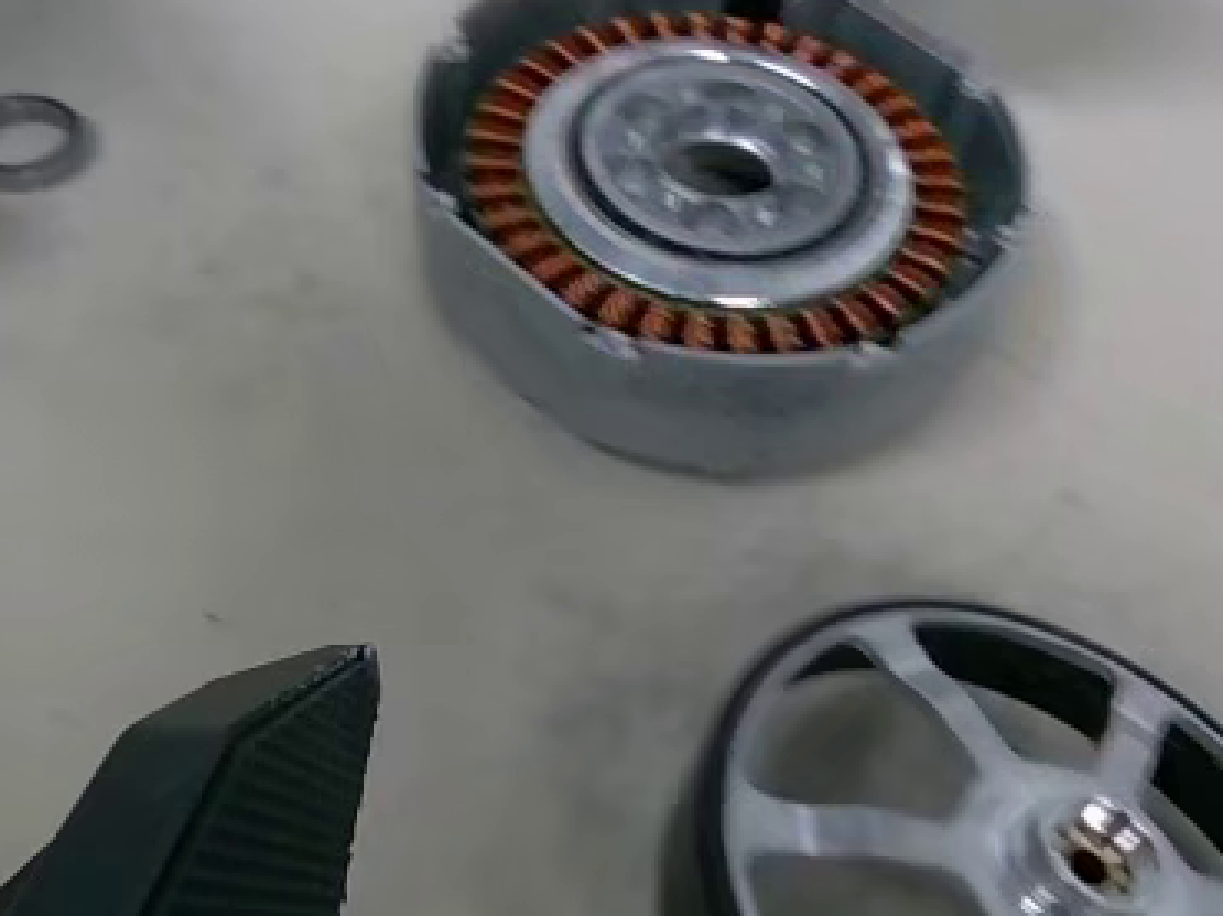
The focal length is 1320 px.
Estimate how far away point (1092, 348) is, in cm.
22.2
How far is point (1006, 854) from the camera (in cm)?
14.0
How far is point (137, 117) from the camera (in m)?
0.226
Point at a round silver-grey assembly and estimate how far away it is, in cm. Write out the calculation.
Location: (725, 233)
Opposite edges: (420, 128), (1001, 300)
Size in pixels = sqrt((1001 - 420)^2 + (300 - 128)^2) = 606 px
True size: about 8.9 cm
Distance = focal length * true size / size in pixels = 1320 * 8.9 / 606 = 19.4 cm
